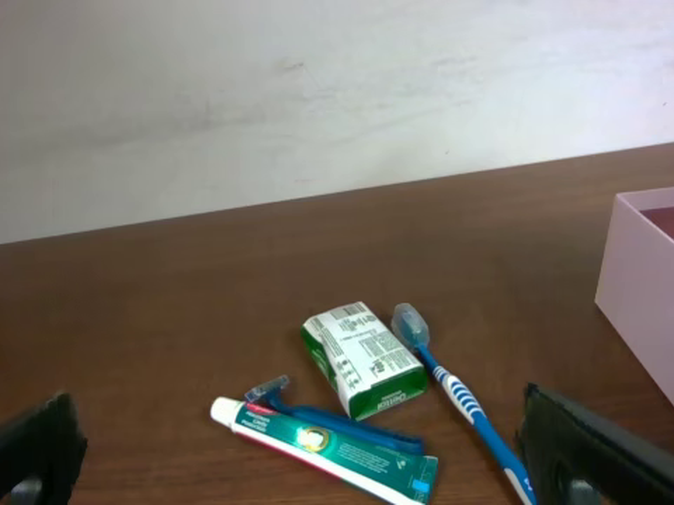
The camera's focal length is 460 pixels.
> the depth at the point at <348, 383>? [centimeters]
29.2 cm
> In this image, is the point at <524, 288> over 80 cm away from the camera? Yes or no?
no
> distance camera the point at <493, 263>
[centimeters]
43.5 cm
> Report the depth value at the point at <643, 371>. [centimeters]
30.7 cm
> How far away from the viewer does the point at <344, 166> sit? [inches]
23.9 in
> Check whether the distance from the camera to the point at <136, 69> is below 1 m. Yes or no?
yes
